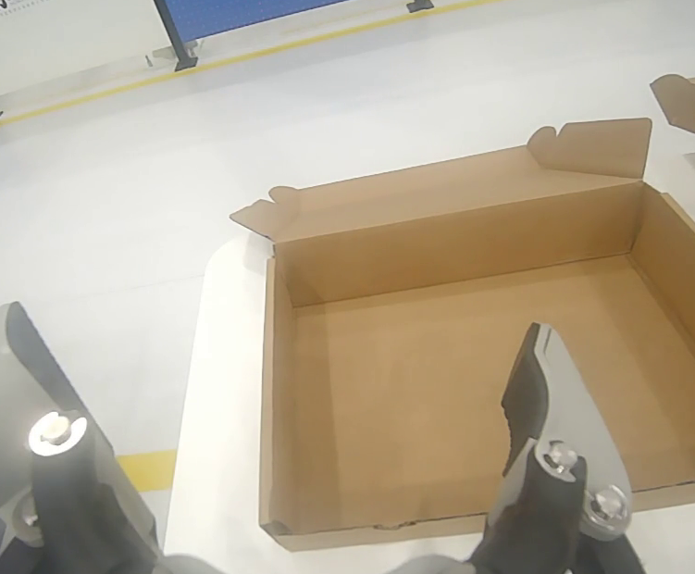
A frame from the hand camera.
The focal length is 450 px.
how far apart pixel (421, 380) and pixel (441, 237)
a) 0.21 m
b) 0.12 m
b
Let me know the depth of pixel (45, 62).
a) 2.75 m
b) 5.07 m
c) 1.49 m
a
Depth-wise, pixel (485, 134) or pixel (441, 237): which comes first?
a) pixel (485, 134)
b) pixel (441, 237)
b
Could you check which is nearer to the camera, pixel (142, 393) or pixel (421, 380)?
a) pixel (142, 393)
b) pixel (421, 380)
b
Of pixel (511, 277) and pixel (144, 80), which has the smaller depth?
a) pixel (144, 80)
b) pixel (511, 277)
b
